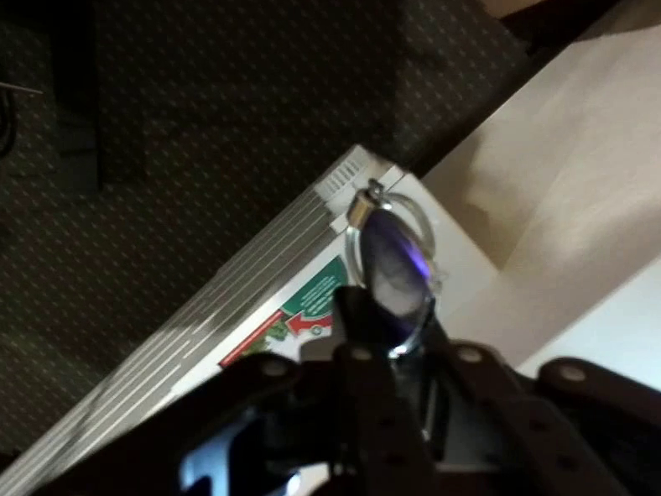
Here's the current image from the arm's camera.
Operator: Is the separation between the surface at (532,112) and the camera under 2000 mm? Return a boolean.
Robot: true
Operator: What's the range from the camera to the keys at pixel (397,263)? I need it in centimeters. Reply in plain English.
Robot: The camera sees the keys at pixel (397,263) at a depth of 15.3 cm.
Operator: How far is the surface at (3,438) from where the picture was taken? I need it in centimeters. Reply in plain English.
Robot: The distance from the camera to the surface at (3,438) is 126.0 cm.
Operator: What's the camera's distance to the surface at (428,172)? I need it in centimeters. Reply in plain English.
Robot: The range from the camera to the surface at (428,172) is 109.9 cm.
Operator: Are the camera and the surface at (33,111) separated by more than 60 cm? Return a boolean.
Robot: true
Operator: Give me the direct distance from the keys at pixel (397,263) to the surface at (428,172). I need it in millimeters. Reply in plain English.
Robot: From the keys at pixel (397,263) to the surface at (428,172) it is 968 mm.
